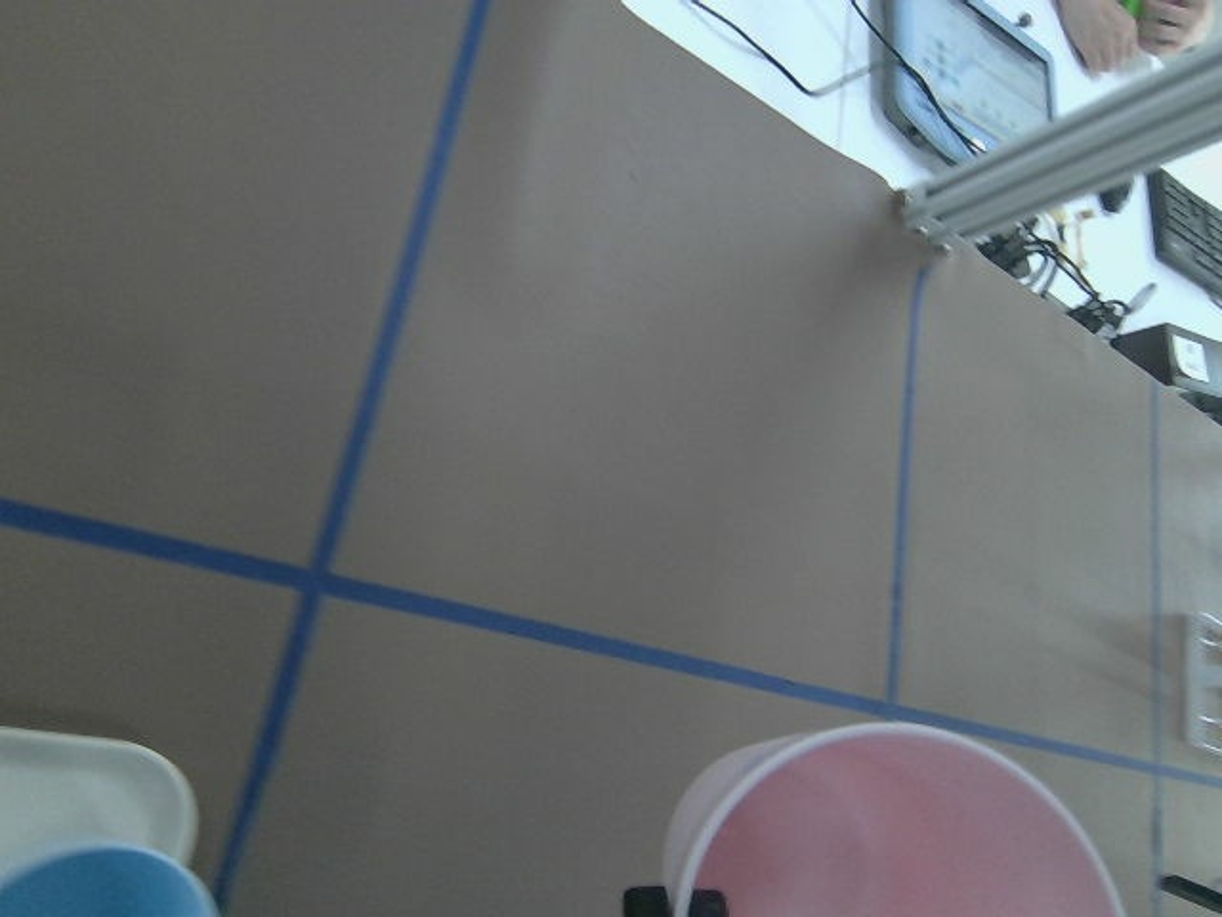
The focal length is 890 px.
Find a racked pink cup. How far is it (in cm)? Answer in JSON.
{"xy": [875, 820], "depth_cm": 24.5}
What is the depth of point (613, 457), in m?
0.49
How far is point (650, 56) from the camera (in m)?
0.57
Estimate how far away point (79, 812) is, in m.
0.32
